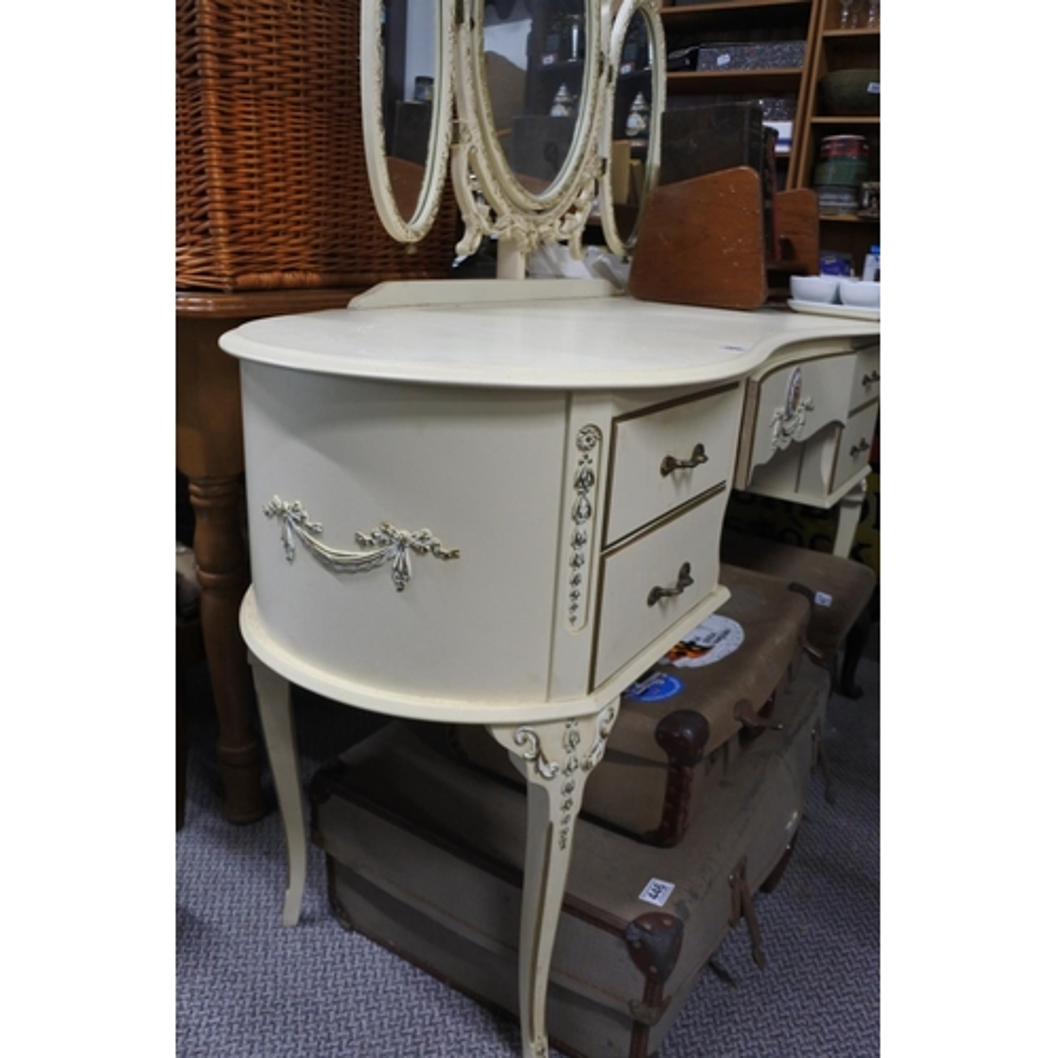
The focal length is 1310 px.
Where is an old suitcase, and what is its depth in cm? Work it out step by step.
Position in the image: (684, 718)
Edges: (582, 807), (807, 608)
Apparent size = √((807 - 582)² + (807 - 608)²) = 300 px
Actual size ≈ 39.5 cm
Depth = focal length · actual size / apparent size = 1310 · 39.5 / 300 = 172.5 cm
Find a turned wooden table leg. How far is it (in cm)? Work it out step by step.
Position in the image: (227, 637)
Edges: (214, 481), (244, 819)
Apparent size = √((244 - 214)² + (819 - 481)²) = 339 px
Actual size ≈ 50.2 cm
Depth = focal length · actual size / apparent size = 1310 · 50.2 / 339 = 194.0 cm
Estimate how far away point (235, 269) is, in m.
1.69
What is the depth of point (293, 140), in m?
1.69
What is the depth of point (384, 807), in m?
1.78
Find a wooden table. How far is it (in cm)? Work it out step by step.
Position in the image: (223, 506)
Edges: (223, 295), (231, 819)
Apparent size = √((231 - 223)² + (819 - 295)²) = 524 px
Actual size ≈ 74.2 cm
Depth = focal length · actual size / apparent size = 1310 · 74.2 / 524 = 185.5 cm
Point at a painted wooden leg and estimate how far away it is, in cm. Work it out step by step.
Position in the image: (284, 779)
Edges: (265, 665), (297, 923)
Apparent size = √((297 - 265)² + (923 - 665)²) = 260 px
Actual size ≈ 34.8 cm
Depth = focal length · actual size / apparent size = 1310 · 34.8 / 260 = 175.3 cm
